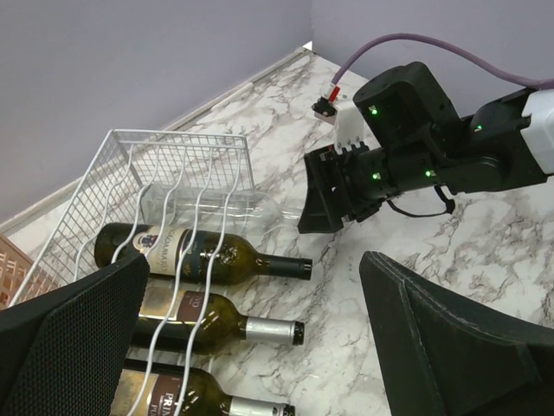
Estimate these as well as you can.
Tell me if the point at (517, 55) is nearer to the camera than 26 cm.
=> no
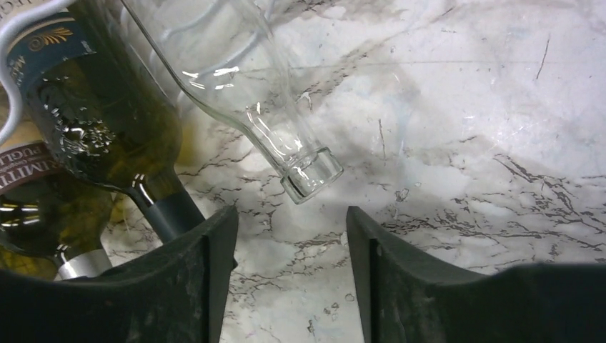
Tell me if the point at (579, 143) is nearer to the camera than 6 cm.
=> no
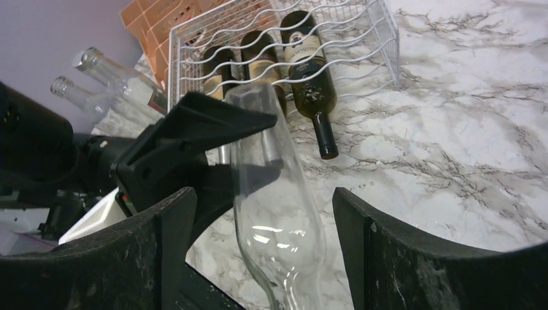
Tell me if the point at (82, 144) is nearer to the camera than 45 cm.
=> yes
